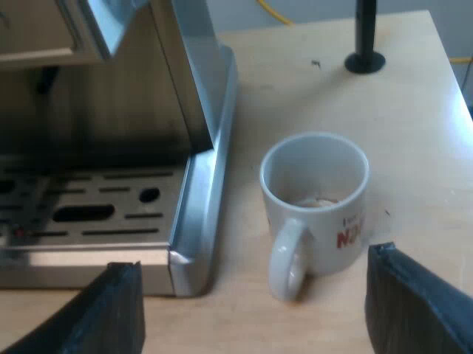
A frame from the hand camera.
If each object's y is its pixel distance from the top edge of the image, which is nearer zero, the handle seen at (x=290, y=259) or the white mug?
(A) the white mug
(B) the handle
(A)
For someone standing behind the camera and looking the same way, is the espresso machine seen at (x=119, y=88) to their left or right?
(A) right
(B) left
(B)
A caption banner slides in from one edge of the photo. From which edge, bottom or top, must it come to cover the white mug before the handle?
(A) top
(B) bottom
(A)
